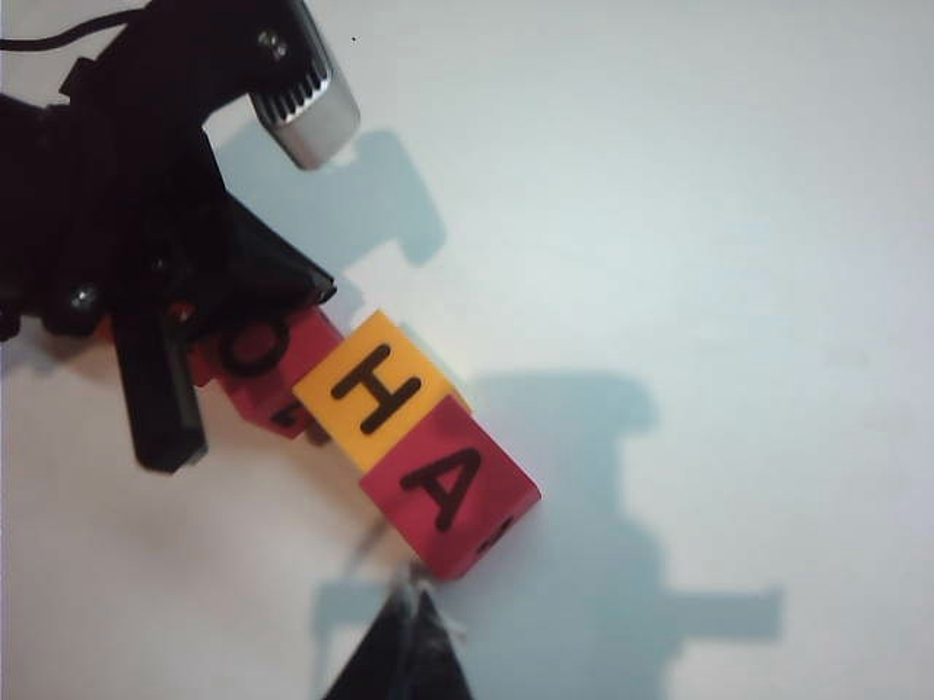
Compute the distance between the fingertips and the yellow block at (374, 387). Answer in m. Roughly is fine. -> 0.18 m.
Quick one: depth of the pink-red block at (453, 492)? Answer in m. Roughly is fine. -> Roughly 0.26 m.
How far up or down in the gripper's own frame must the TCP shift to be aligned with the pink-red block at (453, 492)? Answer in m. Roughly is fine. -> Down 0.10 m.
